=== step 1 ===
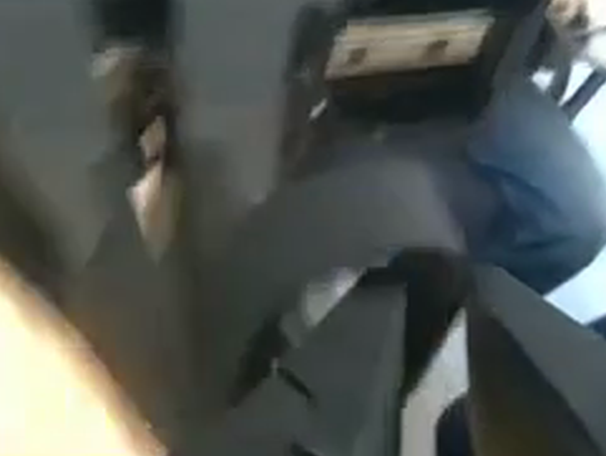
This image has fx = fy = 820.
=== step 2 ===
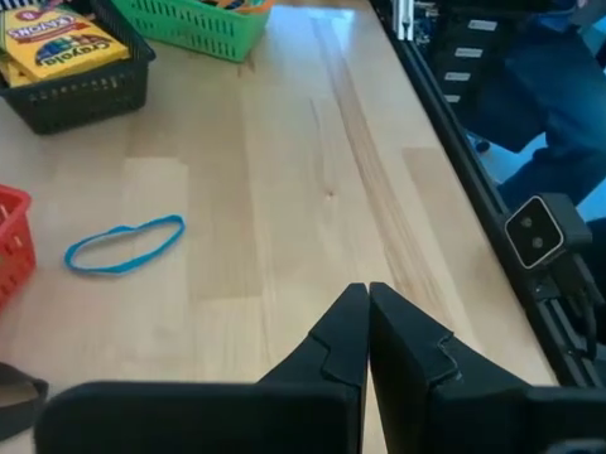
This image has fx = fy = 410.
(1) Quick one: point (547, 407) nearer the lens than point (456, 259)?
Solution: Yes.
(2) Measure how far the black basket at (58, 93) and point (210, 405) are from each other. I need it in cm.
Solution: 34.0 centimeters.
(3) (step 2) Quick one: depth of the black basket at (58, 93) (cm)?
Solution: 30.7 centimeters.
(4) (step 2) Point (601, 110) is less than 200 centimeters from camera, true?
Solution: Yes.
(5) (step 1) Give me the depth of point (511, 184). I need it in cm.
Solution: 108.2 centimeters.
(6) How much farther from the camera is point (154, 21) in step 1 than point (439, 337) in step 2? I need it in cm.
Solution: 6.9 centimeters.
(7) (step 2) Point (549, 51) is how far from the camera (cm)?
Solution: 88.7 centimeters.
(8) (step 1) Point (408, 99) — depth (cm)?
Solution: 17.7 centimeters.
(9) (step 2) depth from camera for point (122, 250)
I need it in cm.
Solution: 28.0 centimeters.
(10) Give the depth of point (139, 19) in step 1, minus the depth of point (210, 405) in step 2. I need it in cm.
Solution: 10.5 centimeters.
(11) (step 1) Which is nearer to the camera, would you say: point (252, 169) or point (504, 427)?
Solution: Point (504, 427).
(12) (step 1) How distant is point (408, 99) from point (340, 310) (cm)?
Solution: 9.6 centimeters.
